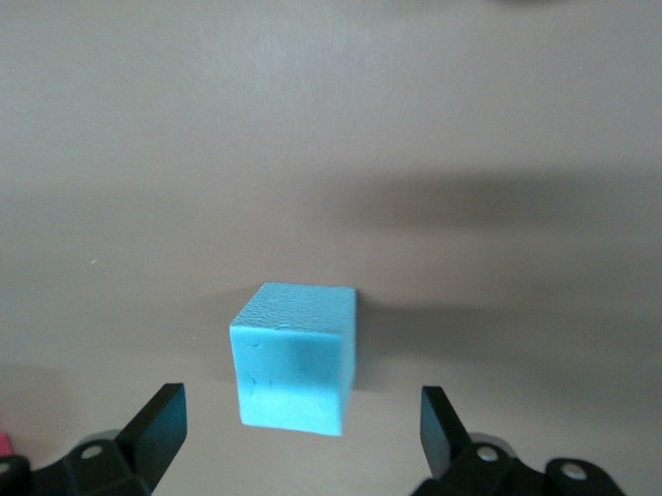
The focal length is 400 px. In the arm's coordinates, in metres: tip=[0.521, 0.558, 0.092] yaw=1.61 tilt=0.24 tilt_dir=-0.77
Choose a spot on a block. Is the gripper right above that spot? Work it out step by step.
Block: pixel (293, 336)
Going straight down, the gripper lands at: (326, 343)
Error right in the image ~ -0.018 m
Error up in the image ~ 0.003 m
Image right, in the arm's axes = (cos(yaw), sin(yaw)) = (cos(1.61), sin(1.61)) = (-0.039, 0.999)
Image up, in the arm's axes = (-sin(yaw), cos(yaw)) = (-0.999, -0.039)
Move = error right * image right + error up * image up = -0.018 * (-0.039, 0.999) + 0.003 * (-0.999, -0.039) = (-0.002, -0.018) m
Goal = tip + move = (0.521, 0.558) + (-0.002, -0.018) = (0.519, 0.540) m
Distance to move = sqrt((-0.002)**2 + (-0.018)**2) = 0.018 m
Lined up (within 0.02 m)? 0.018 < 0.02, so yes
